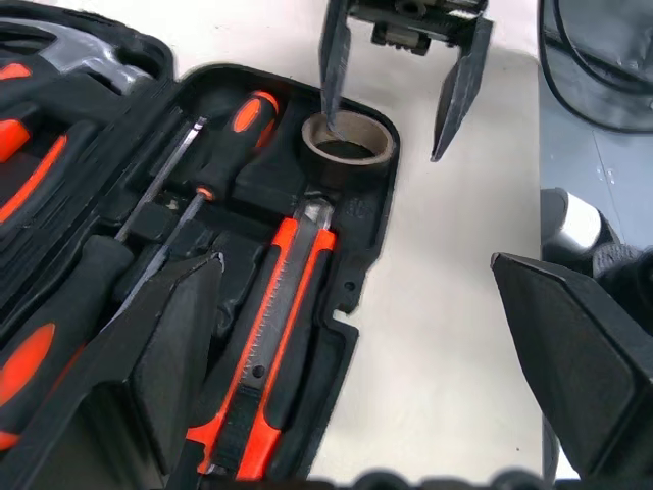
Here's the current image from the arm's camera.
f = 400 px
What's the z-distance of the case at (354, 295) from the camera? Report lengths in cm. 18 cm
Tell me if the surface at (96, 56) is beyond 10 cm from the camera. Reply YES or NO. YES
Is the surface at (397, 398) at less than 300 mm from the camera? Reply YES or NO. YES
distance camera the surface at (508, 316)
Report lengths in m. 0.10 m
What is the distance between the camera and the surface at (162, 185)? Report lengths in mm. 206 mm
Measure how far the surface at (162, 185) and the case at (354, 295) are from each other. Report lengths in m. 0.11 m
